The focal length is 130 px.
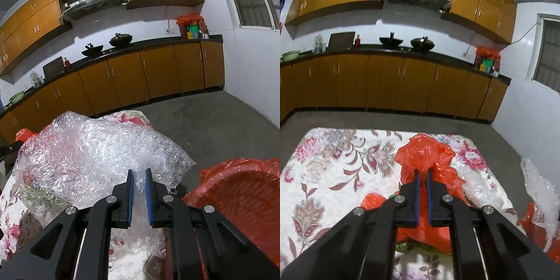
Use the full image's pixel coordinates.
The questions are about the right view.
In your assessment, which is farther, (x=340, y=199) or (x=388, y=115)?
(x=388, y=115)

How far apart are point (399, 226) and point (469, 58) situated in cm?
233.9

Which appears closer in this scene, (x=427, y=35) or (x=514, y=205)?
(x=514, y=205)

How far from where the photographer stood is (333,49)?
4.086ft

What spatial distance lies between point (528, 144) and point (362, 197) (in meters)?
1.82

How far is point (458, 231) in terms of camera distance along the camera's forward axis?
0.163ft

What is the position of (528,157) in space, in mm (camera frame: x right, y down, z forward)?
(1367, 224, 1256)

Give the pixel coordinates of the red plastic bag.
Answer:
(424, 155)

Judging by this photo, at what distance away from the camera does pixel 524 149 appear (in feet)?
4.33

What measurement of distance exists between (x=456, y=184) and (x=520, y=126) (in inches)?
72.10

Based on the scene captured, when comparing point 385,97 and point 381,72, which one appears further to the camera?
point 385,97

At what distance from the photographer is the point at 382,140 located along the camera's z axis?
0.34 metres

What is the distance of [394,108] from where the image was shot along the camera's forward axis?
155.0cm

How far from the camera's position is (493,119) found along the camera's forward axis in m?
1.90

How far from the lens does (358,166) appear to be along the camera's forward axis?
26.3 cm

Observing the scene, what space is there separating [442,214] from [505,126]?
206.2 centimetres

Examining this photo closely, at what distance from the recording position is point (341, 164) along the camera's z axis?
25.4 cm

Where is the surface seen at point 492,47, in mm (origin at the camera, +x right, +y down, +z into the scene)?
(1254, -1642, 1642)
